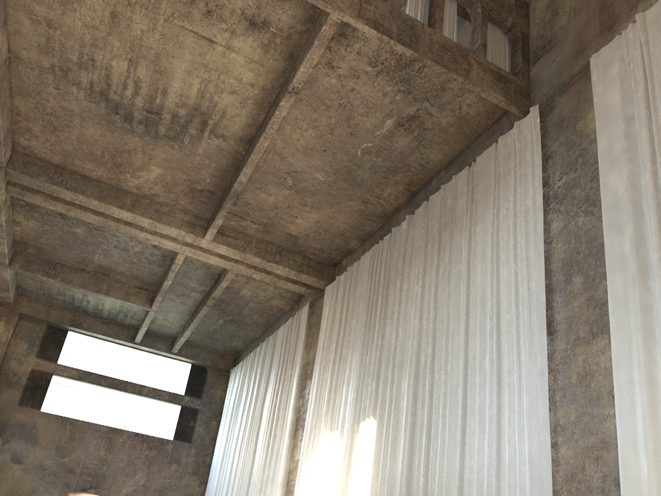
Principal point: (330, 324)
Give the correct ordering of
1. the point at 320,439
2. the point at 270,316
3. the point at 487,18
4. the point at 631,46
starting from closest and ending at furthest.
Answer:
1. the point at 631,46
2. the point at 487,18
3. the point at 320,439
4. the point at 270,316

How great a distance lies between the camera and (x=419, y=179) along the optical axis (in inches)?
467

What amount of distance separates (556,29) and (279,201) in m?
6.56

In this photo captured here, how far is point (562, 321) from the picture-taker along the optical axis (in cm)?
724

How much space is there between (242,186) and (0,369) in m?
13.1

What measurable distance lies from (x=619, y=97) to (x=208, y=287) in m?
13.0

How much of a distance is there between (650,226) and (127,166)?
35.0 feet

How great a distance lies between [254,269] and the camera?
1523 centimetres

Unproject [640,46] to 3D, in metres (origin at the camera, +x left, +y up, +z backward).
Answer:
(-3.91, 3.50, -7.15)

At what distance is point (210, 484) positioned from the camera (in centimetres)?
2037

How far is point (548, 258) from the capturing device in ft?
25.7

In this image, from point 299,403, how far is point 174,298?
21.4 ft

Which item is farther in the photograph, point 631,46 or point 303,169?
point 303,169

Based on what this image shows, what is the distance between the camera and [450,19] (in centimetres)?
972

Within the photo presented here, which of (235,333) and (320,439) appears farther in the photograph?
(235,333)

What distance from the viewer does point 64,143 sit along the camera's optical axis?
1229 cm

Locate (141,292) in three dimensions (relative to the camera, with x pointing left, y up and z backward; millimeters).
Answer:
(6174, 1062, -18549)

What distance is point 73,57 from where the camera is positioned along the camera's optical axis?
33.1ft

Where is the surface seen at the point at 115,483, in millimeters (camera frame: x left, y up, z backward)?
(7607, -5620, -20105)

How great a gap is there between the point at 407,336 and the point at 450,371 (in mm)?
1767

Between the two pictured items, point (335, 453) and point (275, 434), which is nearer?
point (335, 453)

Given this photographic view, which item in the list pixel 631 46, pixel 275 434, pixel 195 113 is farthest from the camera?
pixel 275 434

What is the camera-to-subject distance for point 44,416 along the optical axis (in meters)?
19.8
